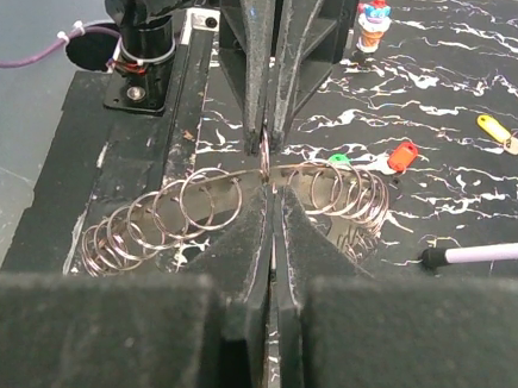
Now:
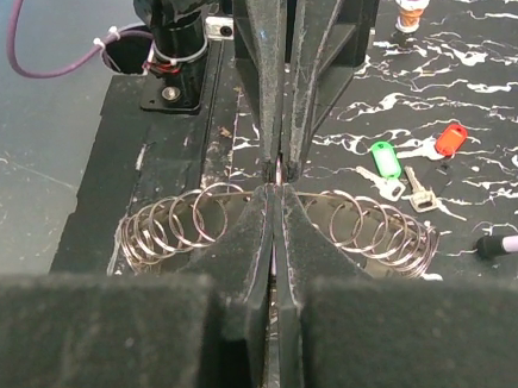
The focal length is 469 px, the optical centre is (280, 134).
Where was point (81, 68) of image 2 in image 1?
[43, 60]
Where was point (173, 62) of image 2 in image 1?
[139, 62]
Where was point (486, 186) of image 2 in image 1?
[432, 201]
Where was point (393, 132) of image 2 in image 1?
[350, 146]
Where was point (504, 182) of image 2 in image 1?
[448, 199]
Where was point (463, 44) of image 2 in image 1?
[417, 68]
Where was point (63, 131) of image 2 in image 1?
[22, 123]
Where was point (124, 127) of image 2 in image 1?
[86, 124]
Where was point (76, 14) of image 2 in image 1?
[40, 5]
